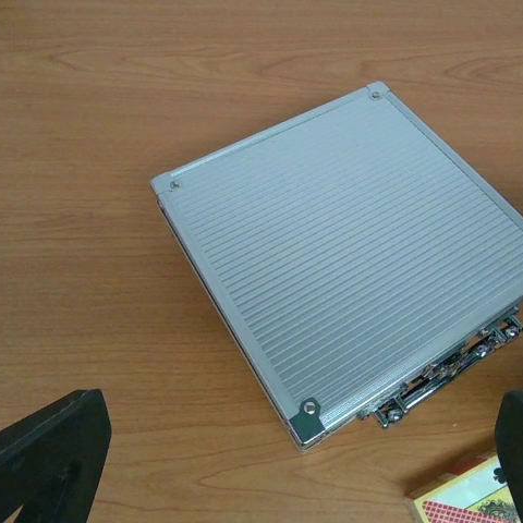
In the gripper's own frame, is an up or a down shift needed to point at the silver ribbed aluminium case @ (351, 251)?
down

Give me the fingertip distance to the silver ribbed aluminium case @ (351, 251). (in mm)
181

